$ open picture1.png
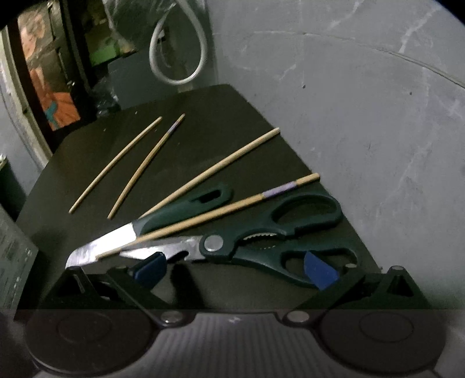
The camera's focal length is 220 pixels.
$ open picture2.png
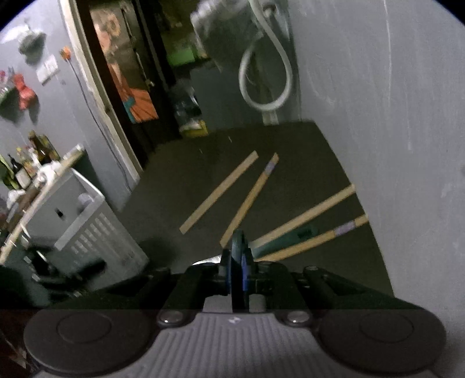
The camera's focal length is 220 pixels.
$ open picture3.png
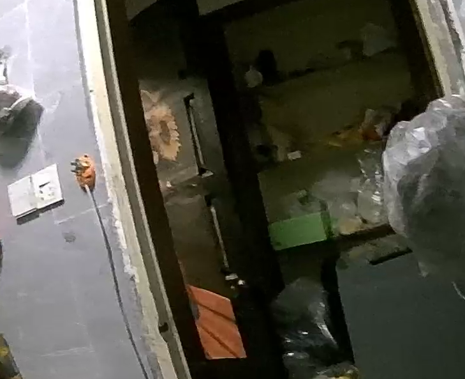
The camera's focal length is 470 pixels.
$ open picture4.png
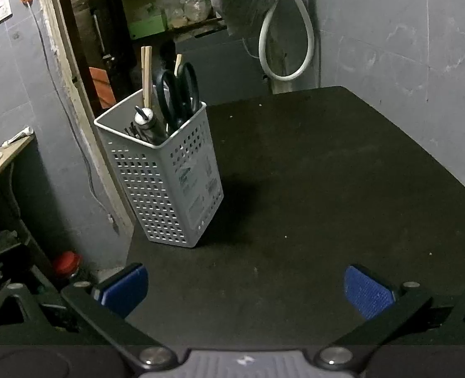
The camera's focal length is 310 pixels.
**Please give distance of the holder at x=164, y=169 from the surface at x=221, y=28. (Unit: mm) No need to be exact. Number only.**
1164

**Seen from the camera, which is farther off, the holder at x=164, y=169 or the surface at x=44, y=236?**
surface at x=44, y=236

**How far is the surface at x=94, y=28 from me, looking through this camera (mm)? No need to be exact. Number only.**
1505

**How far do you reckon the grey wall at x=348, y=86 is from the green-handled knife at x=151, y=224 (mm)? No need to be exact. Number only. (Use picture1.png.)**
208

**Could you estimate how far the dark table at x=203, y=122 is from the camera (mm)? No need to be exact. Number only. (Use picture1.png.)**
351

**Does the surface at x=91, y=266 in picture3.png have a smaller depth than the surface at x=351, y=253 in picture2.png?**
Nope.

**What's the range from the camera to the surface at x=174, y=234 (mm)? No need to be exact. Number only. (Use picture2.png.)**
358

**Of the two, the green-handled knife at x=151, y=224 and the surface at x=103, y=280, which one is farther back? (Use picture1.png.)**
green-handled knife at x=151, y=224

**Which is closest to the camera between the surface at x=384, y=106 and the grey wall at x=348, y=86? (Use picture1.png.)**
surface at x=384, y=106

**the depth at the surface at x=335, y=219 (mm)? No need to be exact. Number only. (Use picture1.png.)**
177

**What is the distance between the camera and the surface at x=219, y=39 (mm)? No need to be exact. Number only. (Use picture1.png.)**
468

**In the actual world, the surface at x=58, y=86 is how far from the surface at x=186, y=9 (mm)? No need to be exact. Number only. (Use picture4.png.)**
1373

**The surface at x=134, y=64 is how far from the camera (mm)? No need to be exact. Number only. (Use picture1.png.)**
869

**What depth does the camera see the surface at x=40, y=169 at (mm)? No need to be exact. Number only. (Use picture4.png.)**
1086

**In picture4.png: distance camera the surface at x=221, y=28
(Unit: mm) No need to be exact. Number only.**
1240

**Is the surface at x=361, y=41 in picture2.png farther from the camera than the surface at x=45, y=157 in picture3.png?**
Nope.

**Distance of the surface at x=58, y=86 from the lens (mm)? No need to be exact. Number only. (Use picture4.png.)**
930

